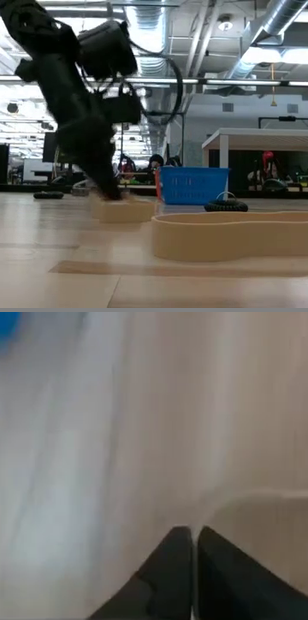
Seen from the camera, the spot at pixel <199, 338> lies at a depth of fourteen centimetres.
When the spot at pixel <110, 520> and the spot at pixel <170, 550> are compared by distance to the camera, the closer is the spot at pixel <170, 550>.
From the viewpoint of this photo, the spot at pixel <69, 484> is thirteen centimetres away.
